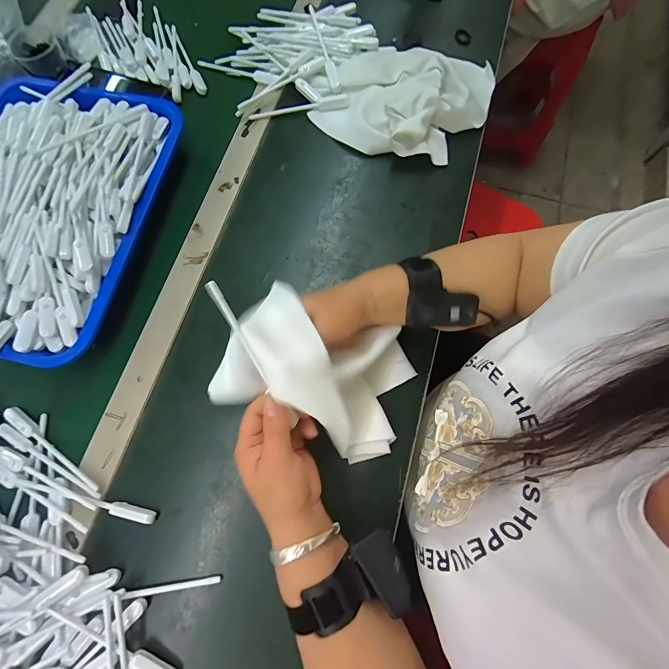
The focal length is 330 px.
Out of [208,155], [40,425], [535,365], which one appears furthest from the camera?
[208,155]

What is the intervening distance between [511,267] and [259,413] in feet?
0.95

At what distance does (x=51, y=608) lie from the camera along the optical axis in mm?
299

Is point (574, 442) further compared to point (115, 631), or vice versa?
point (115, 631)

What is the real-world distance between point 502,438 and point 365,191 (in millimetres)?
336

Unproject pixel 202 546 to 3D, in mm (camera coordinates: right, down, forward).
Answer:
(-132, 212, 330)

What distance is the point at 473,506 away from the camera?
248 mm

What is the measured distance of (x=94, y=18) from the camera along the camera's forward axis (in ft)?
1.74

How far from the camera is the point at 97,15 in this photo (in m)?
0.55

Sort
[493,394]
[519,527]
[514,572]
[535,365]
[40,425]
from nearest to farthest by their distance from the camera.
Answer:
[514,572], [519,527], [535,365], [493,394], [40,425]

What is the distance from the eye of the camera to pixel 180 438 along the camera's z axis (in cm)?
35.6

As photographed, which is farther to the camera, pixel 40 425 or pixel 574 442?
pixel 40 425

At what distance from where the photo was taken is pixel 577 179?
1.24 m

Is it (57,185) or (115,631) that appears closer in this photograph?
(115,631)

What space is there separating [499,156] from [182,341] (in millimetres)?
1429

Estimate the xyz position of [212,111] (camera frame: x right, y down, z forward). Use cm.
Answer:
(-18.7, -34.0, 50.4)

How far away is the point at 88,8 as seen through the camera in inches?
21.12

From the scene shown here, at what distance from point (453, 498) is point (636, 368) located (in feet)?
0.51

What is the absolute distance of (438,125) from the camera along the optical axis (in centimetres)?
44.6

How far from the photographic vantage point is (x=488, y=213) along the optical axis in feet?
2.52

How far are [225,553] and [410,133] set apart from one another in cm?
52.5

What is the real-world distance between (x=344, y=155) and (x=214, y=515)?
47.0 centimetres

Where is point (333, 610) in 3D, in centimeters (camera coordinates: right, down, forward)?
(-0.1, 21.2, 25.4)
